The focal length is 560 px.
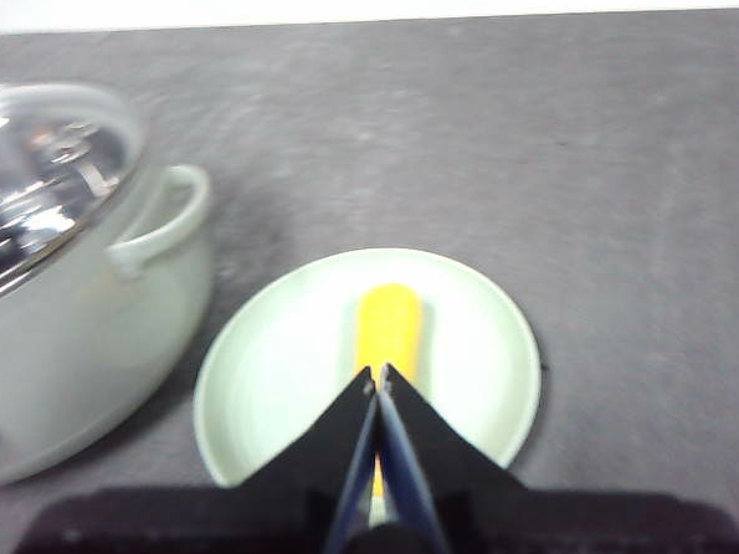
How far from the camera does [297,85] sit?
65.5cm

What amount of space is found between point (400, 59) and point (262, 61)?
18.0 cm

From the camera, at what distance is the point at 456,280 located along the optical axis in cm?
37.8

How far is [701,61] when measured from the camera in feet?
1.845

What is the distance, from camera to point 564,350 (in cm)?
35.0

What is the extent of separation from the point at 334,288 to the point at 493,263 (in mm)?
118

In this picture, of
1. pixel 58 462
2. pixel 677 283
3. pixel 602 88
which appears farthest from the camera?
pixel 602 88

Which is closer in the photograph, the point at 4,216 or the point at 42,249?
the point at 42,249

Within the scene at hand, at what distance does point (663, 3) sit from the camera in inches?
25.75

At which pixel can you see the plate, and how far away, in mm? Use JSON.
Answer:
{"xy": [271, 372], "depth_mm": 364}

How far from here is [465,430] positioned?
1.045 feet

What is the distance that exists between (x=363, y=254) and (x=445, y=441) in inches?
12.29

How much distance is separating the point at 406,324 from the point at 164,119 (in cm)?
44.8

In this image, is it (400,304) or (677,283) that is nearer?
(400,304)

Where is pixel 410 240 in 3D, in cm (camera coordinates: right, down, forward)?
(3.3, -2.9, 44.2)

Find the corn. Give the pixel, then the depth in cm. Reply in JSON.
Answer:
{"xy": [389, 324], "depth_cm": 33.5}

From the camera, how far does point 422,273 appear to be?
0.389 meters

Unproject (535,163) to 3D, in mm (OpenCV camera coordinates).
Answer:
(145, -99, 486)

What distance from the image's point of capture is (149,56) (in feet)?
2.545
